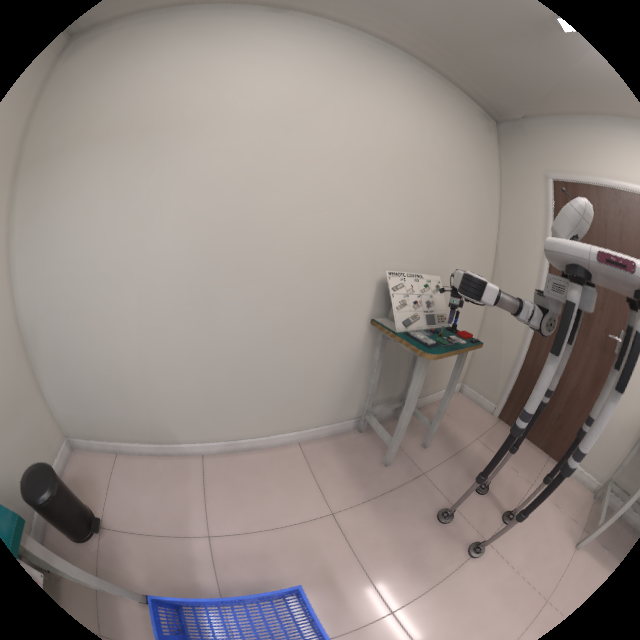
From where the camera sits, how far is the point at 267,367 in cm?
108.3

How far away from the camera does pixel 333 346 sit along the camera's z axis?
3.882ft

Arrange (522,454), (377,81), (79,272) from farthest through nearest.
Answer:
(522,454) → (377,81) → (79,272)

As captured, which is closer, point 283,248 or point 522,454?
point 283,248

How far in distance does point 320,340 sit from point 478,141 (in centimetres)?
188.2

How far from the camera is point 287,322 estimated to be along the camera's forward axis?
1.05 metres

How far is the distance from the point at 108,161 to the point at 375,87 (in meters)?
1.32

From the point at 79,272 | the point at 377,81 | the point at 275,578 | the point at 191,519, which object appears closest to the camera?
the point at 275,578

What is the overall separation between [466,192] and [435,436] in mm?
1714

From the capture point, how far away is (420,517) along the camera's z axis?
803mm

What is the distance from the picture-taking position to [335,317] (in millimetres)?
1131

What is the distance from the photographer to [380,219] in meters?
1.04

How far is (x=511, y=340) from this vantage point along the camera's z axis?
4.676ft

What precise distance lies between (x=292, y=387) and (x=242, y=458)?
54.8 cm

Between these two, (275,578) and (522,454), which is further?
(522,454)

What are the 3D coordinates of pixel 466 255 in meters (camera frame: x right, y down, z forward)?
(1.024, -0.451, 1.365)

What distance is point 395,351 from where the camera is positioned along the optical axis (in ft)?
4.50

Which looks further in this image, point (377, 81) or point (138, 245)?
point (377, 81)

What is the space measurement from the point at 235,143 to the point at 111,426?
5.082ft

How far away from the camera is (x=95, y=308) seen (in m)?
0.68

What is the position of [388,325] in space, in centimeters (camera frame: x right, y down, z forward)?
(33.9, 2.7, 112.1)

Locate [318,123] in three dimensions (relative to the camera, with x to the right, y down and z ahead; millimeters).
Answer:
(-7, -868, 774)

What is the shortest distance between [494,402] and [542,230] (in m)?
1.46
